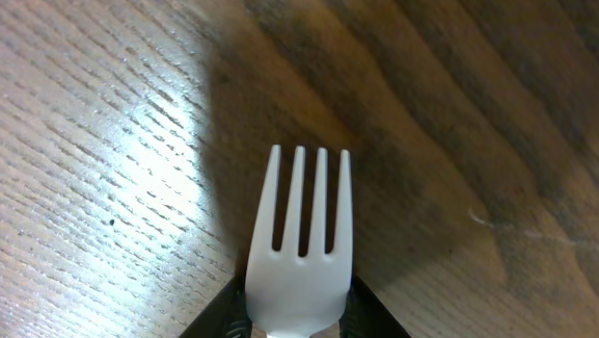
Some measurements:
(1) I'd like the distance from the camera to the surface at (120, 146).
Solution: 7.6 centimeters
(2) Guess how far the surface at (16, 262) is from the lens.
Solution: 9.0 centimeters
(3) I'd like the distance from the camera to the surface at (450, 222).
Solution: 8.7 centimeters
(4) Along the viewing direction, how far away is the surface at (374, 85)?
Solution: 7.2 centimeters
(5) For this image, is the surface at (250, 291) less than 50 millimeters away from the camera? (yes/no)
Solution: No
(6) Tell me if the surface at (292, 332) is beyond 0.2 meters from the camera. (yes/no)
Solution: No
